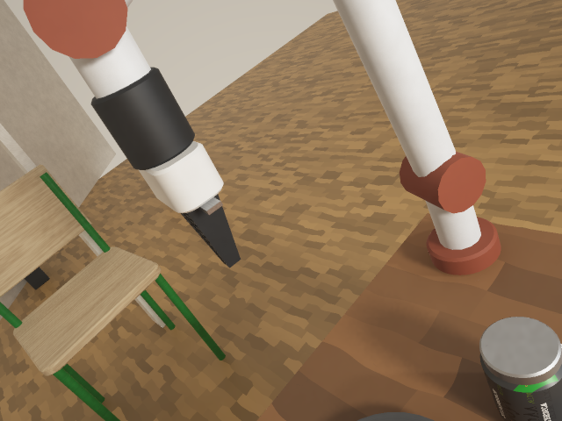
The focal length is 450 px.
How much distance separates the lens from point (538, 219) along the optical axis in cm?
150.2

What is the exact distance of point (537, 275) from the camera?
1.975 feet

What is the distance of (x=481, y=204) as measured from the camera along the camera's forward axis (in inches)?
66.29

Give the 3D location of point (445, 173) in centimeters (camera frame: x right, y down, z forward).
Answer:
(20.9, -4.7, 56.8)

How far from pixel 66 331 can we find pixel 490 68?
249.2 cm

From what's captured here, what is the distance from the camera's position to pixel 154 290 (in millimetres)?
2246

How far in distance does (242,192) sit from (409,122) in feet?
7.193

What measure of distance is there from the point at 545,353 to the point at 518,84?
7.329ft

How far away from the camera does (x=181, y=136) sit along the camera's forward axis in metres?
0.443

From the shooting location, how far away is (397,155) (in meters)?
2.244

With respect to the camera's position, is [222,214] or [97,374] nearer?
[222,214]

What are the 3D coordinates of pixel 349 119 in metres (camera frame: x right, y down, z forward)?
(0.440, -0.580, 2.862)

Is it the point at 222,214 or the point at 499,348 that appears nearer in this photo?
the point at 499,348

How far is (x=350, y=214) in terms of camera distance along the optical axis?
79.32 inches

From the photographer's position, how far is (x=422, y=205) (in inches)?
72.28

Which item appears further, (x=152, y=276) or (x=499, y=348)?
(x=152, y=276)

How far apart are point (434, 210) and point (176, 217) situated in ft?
7.821
